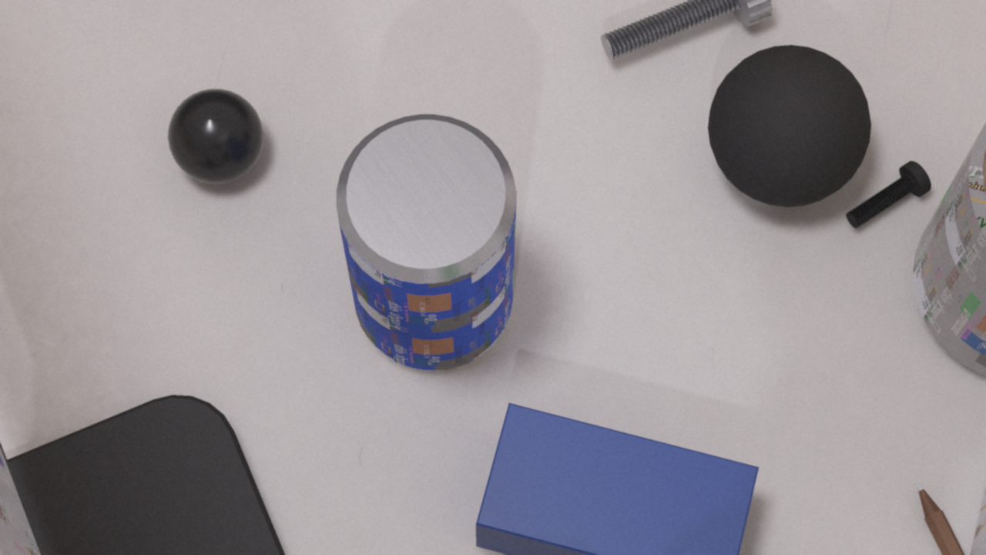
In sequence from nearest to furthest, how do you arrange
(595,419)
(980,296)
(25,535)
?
1. (25,535)
2. (980,296)
3. (595,419)

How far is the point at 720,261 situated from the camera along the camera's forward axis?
0.90 meters

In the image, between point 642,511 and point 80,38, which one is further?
point 80,38

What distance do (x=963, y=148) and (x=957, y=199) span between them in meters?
0.12

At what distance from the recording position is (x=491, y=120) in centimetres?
92.2

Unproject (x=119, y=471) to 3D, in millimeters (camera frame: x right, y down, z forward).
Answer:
(-150, 78, 862)

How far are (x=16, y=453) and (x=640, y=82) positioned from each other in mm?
306

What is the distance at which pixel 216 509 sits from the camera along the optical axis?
85.7cm

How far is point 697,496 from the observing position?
2.711ft

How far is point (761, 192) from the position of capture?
873 millimetres

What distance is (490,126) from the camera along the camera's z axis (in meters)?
0.92

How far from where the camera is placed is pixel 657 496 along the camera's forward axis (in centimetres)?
82.6

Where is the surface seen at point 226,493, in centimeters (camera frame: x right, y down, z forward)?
(-10.7, 8.6, 86.0)

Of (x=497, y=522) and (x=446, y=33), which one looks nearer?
(x=497, y=522)

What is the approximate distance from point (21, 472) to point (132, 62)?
18.8 cm

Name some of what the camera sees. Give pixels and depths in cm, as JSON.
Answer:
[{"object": "can", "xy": [429, 240], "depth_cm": 77.5}, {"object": "ball", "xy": [789, 126], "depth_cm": 85.3}]

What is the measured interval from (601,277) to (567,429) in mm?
90

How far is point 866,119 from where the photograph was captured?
871 millimetres
